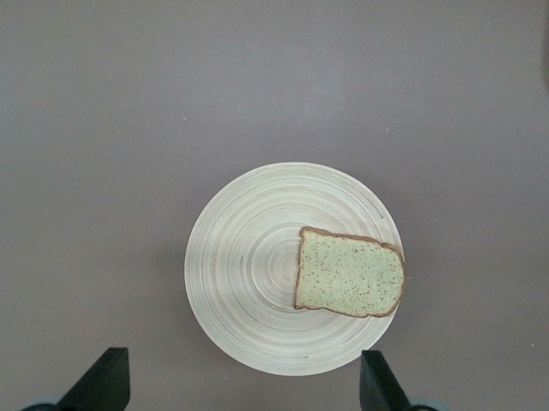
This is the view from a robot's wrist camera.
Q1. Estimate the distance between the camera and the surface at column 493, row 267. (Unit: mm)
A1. 557 mm

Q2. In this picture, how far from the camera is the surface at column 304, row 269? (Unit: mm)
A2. 534 mm

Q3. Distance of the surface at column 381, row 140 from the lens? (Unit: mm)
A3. 542 mm

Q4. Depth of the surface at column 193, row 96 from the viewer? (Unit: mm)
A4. 538 mm

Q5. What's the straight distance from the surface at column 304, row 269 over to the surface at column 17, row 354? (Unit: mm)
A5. 458 mm

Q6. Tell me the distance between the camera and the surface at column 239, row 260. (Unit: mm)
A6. 550 mm

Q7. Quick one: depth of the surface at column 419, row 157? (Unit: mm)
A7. 543 mm

